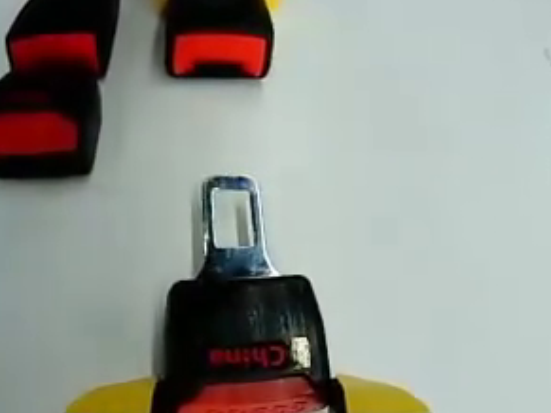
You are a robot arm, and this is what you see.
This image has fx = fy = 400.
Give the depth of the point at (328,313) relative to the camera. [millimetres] About 148 mm from the camera.
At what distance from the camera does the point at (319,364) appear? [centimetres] Close to 11.5 cm.
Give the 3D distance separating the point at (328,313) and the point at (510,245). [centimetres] About 11.1 cm, straight-line.
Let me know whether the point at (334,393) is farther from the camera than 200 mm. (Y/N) N
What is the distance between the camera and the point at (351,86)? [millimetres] The camera is 211 mm from the point at (351,86).
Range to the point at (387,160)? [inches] 7.5 in or so.
